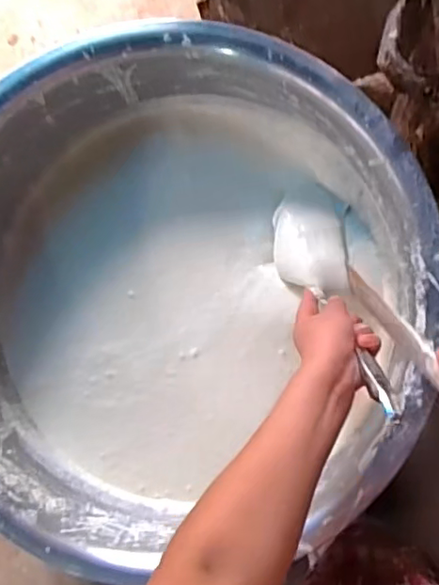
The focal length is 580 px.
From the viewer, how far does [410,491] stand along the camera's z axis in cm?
116.5

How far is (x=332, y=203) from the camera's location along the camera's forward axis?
0.69m

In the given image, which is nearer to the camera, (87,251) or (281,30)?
(87,251)

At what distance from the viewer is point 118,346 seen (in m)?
0.71

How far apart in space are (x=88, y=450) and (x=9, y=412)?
0.347 feet

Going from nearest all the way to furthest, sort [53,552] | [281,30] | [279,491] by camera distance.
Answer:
1. [279,491]
2. [53,552]
3. [281,30]

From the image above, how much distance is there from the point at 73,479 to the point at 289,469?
0.35 metres

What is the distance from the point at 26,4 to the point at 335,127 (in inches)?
50.76

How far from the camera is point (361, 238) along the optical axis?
66.4cm

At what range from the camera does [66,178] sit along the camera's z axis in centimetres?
73.1

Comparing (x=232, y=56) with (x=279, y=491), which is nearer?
(x=279, y=491)

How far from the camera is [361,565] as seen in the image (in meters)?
0.67

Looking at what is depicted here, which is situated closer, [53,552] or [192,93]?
[53,552]

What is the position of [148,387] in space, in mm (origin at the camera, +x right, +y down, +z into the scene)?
(-84, 115, 691)

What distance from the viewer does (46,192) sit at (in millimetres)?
725

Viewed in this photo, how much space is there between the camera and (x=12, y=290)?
28.48 inches

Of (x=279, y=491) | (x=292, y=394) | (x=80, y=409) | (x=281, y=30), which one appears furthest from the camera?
(x=281, y=30)

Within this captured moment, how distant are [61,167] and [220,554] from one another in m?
0.51

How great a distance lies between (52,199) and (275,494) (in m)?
0.48

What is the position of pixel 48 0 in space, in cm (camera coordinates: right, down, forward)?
(-44.9, -76.5, 156.3)

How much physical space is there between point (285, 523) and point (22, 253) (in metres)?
0.48

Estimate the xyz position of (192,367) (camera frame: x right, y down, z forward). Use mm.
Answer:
(-32, 88, 679)

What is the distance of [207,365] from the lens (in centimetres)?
67.6
